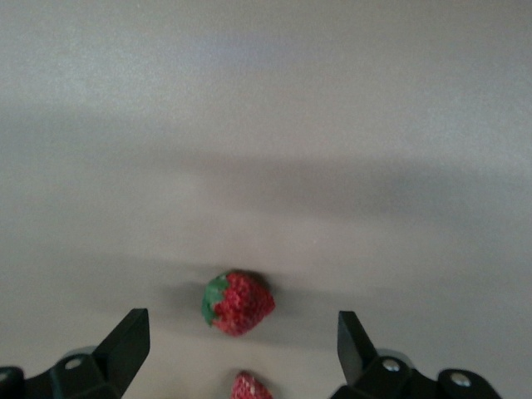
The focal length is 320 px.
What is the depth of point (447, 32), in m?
0.15
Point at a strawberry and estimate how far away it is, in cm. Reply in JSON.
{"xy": [237, 302], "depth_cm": 16.2}
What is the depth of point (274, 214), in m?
0.17
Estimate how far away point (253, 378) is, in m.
0.19
